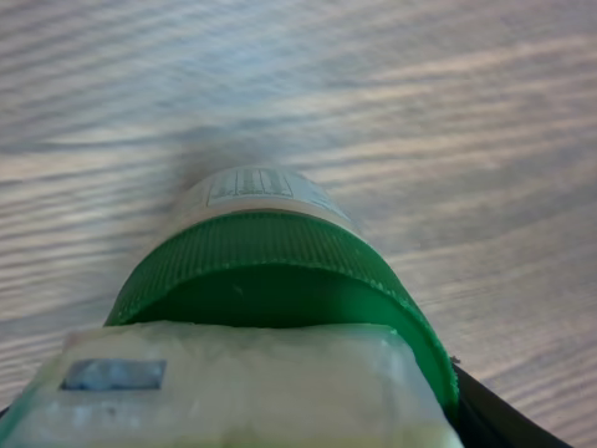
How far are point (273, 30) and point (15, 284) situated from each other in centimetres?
16.0

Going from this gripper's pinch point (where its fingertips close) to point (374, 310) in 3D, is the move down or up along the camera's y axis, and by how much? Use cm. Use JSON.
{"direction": "up", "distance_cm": 2.1}

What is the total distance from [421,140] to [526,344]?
0.130 metres

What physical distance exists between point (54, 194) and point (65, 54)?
59 mm

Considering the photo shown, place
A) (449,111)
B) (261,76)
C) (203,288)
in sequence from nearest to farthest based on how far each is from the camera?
(203,288)
(261,76)
(449,111)

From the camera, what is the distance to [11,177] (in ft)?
0.528

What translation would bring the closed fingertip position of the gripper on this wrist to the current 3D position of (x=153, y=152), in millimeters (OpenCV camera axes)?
(-54, -65, 78)

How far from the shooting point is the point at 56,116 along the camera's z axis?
0.162 m

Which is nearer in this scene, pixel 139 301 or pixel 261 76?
pixel 139 301

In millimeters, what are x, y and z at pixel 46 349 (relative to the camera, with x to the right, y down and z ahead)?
(-116, 58, 175)

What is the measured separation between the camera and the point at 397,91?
19.3 cm

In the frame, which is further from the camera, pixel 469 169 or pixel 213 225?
pixel 469 169

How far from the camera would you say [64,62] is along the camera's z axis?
159 mm

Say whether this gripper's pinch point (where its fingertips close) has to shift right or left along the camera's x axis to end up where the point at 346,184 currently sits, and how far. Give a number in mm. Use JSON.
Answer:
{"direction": "right", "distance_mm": 32}

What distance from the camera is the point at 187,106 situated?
173 mm

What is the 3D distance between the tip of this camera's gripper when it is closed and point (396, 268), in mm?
128

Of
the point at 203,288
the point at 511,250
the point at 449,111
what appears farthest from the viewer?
the point at 511,250

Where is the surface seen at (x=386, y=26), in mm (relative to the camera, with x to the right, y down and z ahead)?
(40, -90, 187)

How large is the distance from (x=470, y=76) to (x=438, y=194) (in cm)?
5.8

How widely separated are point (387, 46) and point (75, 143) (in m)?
0.146

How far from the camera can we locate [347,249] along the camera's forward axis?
0.071 metres

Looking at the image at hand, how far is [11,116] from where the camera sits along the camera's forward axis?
0.517 ft

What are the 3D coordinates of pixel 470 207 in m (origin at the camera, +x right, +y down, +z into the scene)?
(0.086, -0.008, 0.212)

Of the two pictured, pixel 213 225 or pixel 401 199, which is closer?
pixel 213 225

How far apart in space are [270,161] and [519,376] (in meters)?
0.184

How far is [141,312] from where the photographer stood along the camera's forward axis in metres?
0.060

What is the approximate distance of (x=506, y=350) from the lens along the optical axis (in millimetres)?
231
